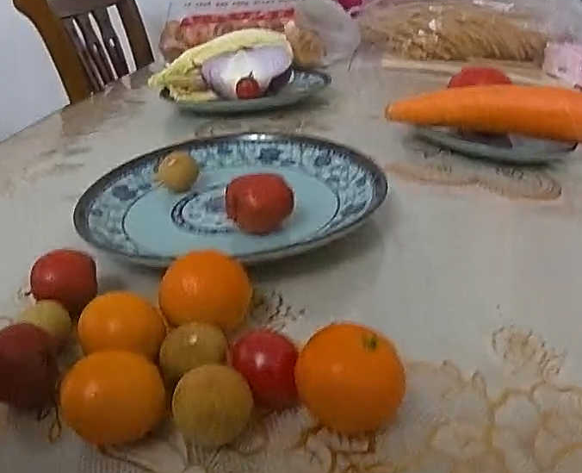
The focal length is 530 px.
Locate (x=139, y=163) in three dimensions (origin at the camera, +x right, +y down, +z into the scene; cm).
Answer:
(-10.1, -5.3, 35.0)

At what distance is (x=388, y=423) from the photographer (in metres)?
0.168

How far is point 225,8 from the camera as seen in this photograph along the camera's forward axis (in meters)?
0.714

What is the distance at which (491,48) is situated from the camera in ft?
2.348

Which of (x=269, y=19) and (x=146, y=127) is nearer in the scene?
(x=146, y=127)

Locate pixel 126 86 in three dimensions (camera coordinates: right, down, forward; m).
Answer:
(-0.218, -0.218, 0.695)

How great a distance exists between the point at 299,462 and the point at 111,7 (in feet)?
4.075

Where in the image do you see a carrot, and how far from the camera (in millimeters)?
[505,114], 373 millimeters

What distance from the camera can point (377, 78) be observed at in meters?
0.629

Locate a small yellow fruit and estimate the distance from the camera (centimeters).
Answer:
(178, 170), 32.0 centimeters

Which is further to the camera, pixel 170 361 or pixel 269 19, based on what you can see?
pixel 269 19

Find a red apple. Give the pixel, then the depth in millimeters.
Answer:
[260, 202], 260 millimeters

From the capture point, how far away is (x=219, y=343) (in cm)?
17.7

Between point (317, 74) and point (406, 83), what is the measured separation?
0.114 meters

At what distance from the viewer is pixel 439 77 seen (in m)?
0.656

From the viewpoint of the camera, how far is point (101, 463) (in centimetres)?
15.5

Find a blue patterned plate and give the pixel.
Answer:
[342, 207]

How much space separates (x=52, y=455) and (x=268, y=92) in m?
0.394

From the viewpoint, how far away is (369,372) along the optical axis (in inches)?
5.97

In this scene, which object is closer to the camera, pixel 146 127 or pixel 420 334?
pixel 420 334

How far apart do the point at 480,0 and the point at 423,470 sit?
775mm
